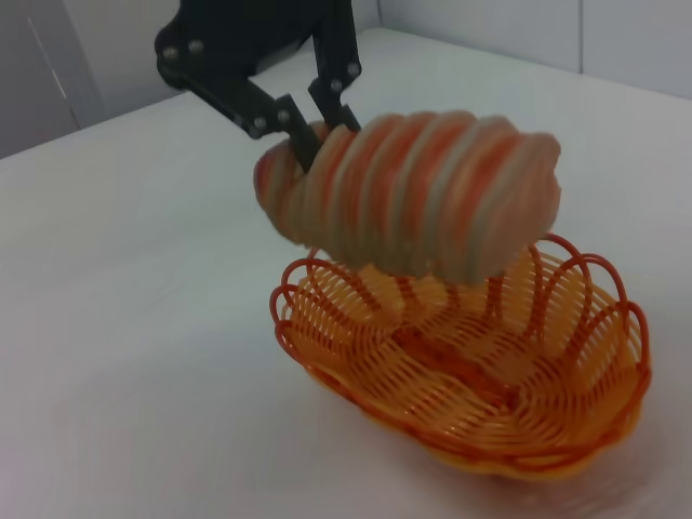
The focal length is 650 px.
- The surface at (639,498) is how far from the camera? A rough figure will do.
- About 26 cm from the camera.
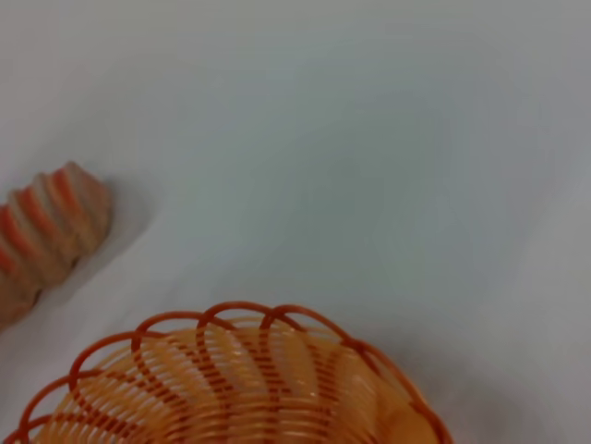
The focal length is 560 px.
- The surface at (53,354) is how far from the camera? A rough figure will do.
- About 31 cm from the camera.
